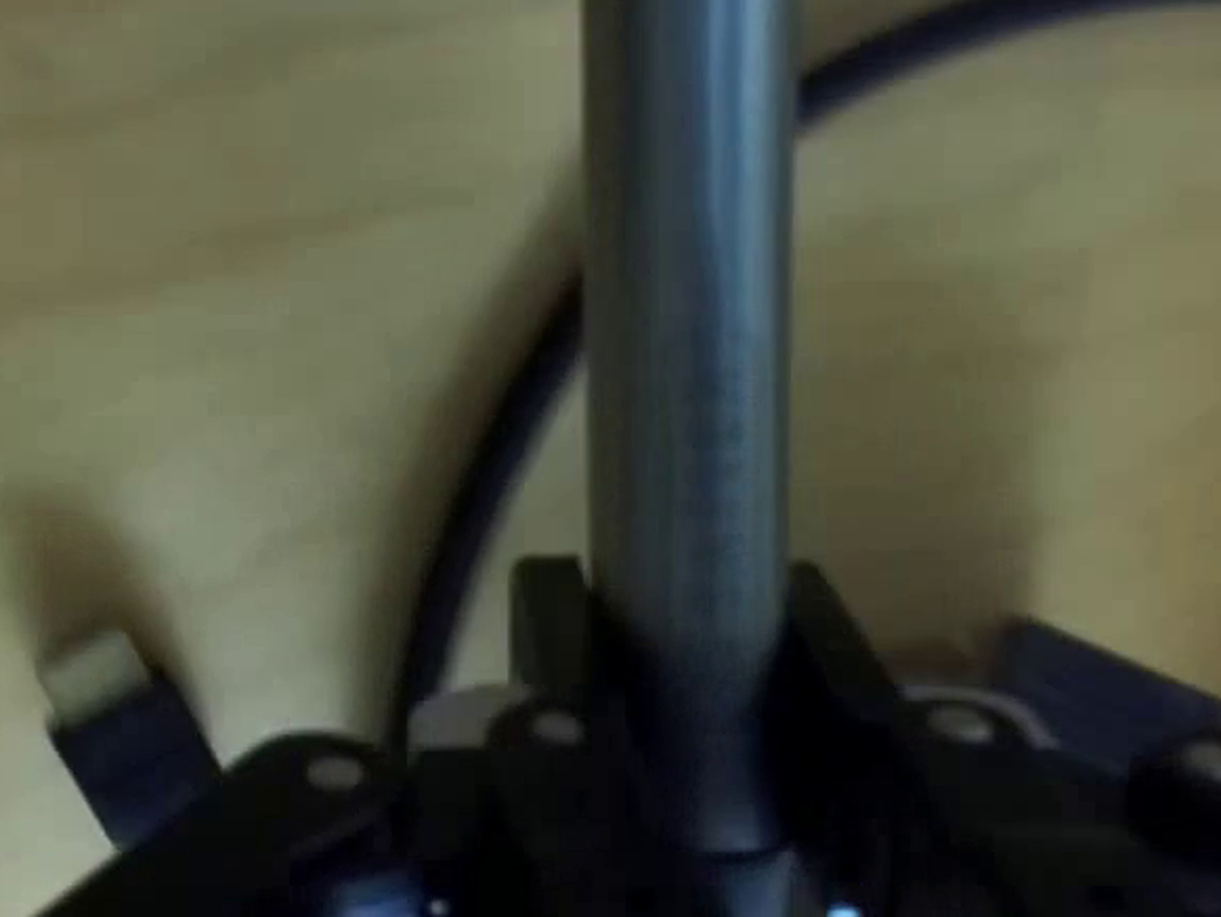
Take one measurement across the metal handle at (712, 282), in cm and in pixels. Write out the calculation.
Physical span ~ 1.8 cm
Endpoints: (584, 282), (789, 282)
Apparent span = 789 - 584 = 205 px
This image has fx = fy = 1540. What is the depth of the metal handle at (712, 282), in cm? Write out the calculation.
Distance = focal length * physical span / apparent span = 1540 * 1.8 / 205 = 13.5 cm
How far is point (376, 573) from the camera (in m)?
0.23
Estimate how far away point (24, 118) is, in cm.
20.6
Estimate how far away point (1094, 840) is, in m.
0.10
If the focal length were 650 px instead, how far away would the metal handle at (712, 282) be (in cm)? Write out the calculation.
Distance = focal length * physical span / apparent span = 650 * 1.8 / 205 = 5.7 cm
